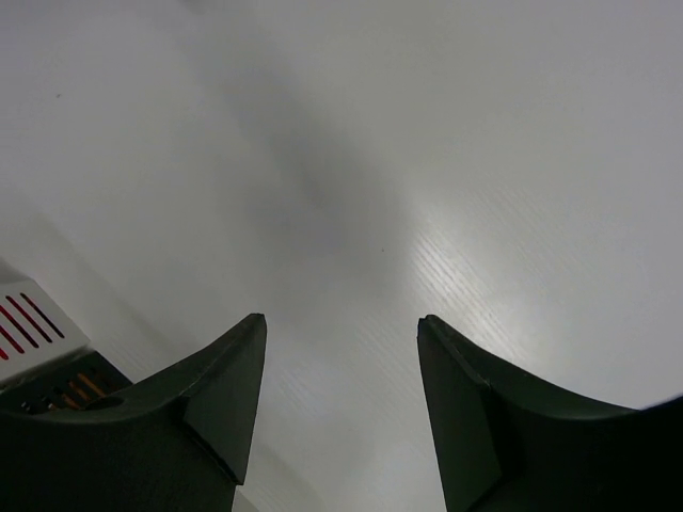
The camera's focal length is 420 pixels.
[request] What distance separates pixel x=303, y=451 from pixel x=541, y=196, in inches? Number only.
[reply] 11.1
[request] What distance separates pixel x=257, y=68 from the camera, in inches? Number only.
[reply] 12.7
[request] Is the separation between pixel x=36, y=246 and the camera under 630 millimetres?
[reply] yep
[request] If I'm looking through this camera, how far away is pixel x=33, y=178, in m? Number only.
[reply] 0.346
